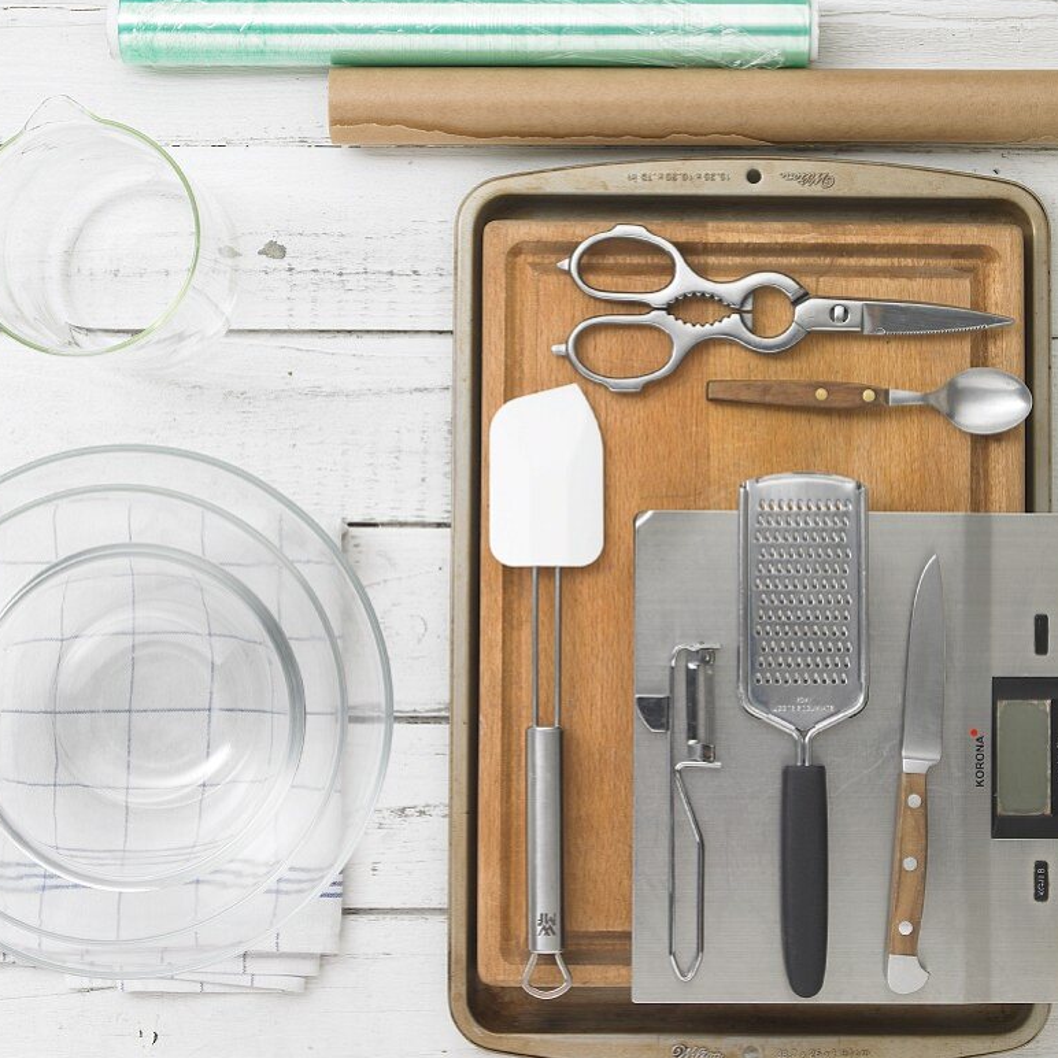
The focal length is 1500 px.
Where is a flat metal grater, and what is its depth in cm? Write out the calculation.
Pixel: (802, 668)
Edge pixels: (798, 473), (807, 992)
Size in the image = √((807 − 798)² + (992 − 473)²) = 519 px
True size ≈ 23.0 cm
Distance = focal length × true size ÷ size in the image = 1500 × 23.0 ÷ 519 = 66.5 cm
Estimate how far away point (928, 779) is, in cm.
66.6
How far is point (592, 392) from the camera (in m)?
0.694
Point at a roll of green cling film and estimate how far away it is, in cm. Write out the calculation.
Pixel: (465, 25)
Edge pixels: (115, 25), (814, 25)
Size in the image = 814 − 115 = 699 px
True size ≈ 32.3 cm
Distance = focal length × true size ÷ size in the image = 1500 × 32.3 ÷ 699 = 69.3 cm
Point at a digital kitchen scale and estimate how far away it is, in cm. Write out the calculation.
Pixel: (861, 765)
Edge pixels: (717, 1001), (1024, 517)
Size in the image = √((1024 − 717)² + (1001 − 517)²) = 573 px
True size ≈ 25.5 cm
Distance = focal length × true size ÷ size in the image = 1500 × 25.5 ÷ 573 = 66.8 cm
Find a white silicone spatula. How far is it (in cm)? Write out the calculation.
Pixel: (539, 539)
Edge pixels: (543, 997), (547, 389)
Size in the image = √((547 − 543)² + (997 − 389)²) = 608 px
True size ≈ 27.6 cm
Distance = focal length × true size ÷ size in the image = 1500 × 27.6 ÷ 608 = 68.1 cm
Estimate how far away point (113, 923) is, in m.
0.677
